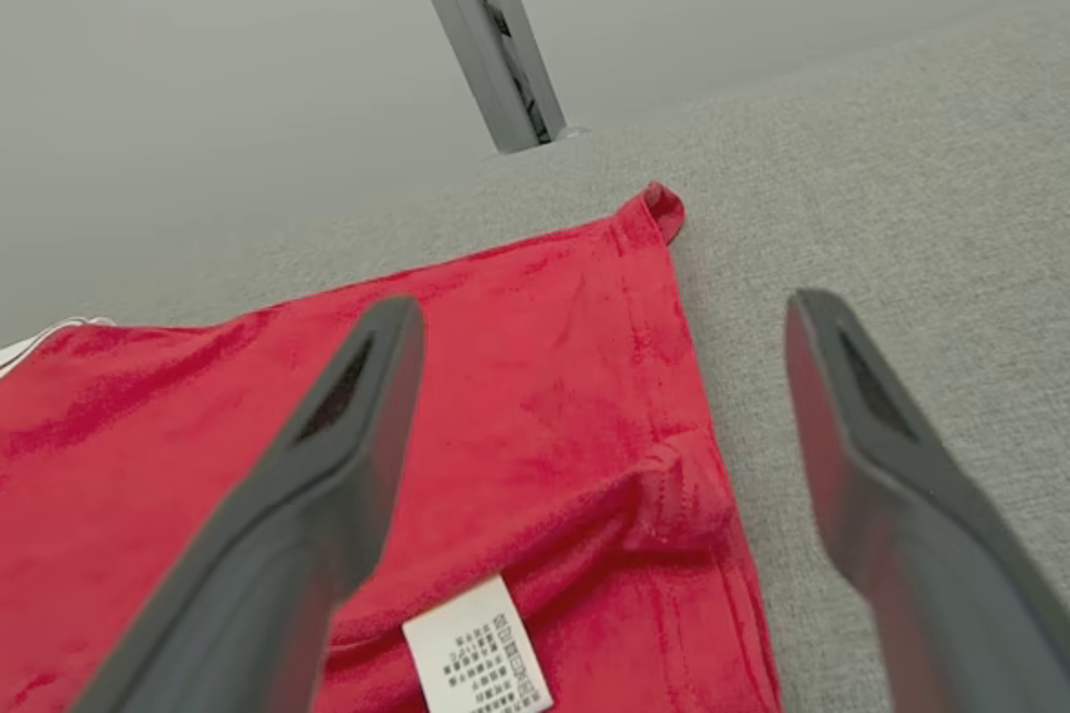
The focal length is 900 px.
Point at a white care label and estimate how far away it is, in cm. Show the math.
Location: (474, 668)
Edges: (424, 687), (530, 644)
Size in the image = √((530 − 424)² + (687 − 644)²) = 114 px
Physical size ≈ 2.4 cm
Depth = focal length × physical size ÷ size in the image = 900 × 2.4 ÷ 114 = 18.9 cm
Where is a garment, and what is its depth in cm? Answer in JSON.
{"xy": [46, 454], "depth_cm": 33.7}
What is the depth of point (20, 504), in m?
0.317
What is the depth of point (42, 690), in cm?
23.5
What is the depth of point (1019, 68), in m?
0.385
